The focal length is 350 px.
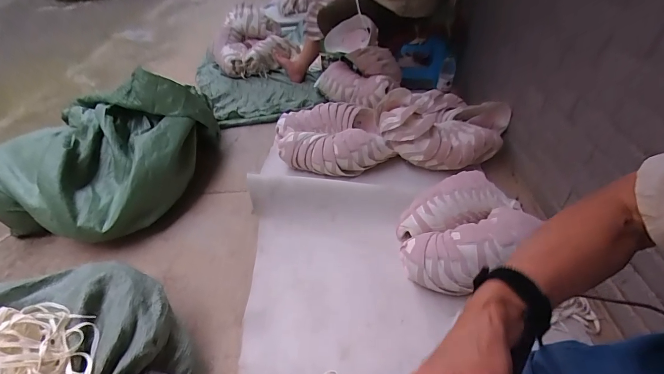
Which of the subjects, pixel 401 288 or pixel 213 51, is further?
pixel 213 51

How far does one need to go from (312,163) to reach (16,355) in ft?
2.89

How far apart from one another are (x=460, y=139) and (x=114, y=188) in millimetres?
1119

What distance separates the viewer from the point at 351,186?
1.08 metres

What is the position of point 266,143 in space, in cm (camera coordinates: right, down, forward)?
(-28.2, -18.8, 151.1)

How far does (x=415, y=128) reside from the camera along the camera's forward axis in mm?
1171

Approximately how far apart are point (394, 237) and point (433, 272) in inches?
8.81

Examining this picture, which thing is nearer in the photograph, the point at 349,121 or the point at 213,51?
the point at 349,121

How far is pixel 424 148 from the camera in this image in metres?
1.17

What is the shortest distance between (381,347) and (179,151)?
0.87 m

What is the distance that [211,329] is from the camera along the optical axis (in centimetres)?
83.3

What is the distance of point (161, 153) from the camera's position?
42.05 inches

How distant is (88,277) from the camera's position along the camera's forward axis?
693 mm

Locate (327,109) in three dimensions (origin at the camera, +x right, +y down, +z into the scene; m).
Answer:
(-0.016, -0.302, 1.366)

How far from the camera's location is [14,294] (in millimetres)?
639

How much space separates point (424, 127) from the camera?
117.1cm

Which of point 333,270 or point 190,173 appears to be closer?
point 333,270

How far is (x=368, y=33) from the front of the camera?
153.1cm

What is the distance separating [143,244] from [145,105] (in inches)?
18.31

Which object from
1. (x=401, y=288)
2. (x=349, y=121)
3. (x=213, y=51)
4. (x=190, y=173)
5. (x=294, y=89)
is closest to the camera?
(x=401, y=288)

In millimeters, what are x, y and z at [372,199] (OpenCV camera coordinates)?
(126, 39, 1077)

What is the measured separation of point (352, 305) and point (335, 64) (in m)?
1.16

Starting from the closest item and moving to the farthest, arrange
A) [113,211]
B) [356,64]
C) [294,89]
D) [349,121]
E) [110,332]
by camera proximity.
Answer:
[110,332] → [113,211] → [349,121] → [356,64] → [294,89]
